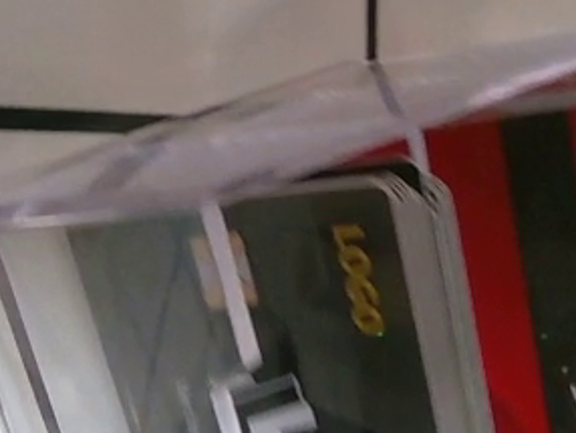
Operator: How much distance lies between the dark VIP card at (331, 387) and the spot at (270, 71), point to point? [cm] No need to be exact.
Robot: Estimated: 7 centimeters.
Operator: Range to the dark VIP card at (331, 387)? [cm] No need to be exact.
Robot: Somewhere near 11 centimeters.
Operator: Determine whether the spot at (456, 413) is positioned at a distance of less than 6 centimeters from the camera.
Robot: no
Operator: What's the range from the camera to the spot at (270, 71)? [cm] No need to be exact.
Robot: Close to 16 centimeters.
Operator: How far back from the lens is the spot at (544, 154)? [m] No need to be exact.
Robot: Its depth is about 0.12 meters.
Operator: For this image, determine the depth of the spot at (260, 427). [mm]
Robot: Looks like 121 millimeters.
